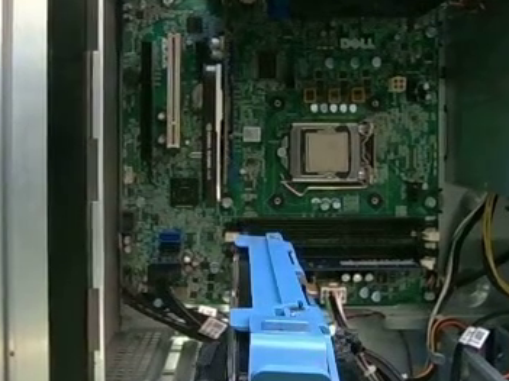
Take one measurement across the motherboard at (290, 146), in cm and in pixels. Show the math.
Actual size ≈ 24.4 cm
Opposite edges: (122, 144), (438, 148)
Apparent size = √((438 - 122)² + (148 - 144)²) = 316 px
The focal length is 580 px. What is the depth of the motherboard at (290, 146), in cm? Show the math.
Distance from the camera = focal length × actual size / apparent size = 580 × 24.4 / 316 = 44.8 cm
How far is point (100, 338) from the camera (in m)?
0.29
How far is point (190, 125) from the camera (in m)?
0.44
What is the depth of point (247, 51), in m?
0.44
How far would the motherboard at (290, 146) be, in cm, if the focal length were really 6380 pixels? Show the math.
Distance from the camera = focal length × actual size / apparent size = 6380 × 24.4 / 316 = 492.6 cm
